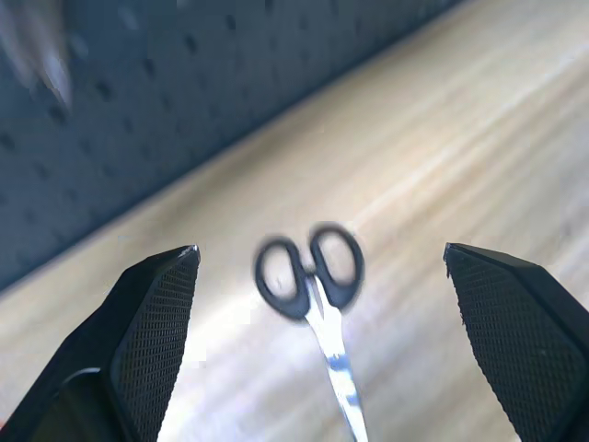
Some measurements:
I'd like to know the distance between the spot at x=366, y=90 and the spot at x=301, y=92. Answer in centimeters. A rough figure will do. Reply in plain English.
The distance separating the spot at x=366, y=90 and the spot at x=301, y=92 is roughly 5cm.
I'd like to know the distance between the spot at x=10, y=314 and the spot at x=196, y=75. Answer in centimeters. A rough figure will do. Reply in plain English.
The distance separating the spot at x=10, y=314 and the spot at x=196, y=75 is roughly 18cm.
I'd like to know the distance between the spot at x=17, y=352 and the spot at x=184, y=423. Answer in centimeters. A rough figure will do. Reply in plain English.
The distance separating the spot at x=17, y=352 and the spot at x=184, y=423 is roughly 11cm.
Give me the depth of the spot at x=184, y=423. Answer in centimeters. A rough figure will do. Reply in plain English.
The spot at x=184, y=423 sits 19cm from the camera.
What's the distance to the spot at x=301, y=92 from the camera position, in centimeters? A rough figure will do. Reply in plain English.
In camera coordinates, the spot at x=301, y=92 has a depth of 27cm.
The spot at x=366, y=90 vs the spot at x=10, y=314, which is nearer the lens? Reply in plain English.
Comparing the spot at x=366, y=90 and the spot at x=10, y=314, the smaller distance from the camera belongs to the spot at x=10, y=314.
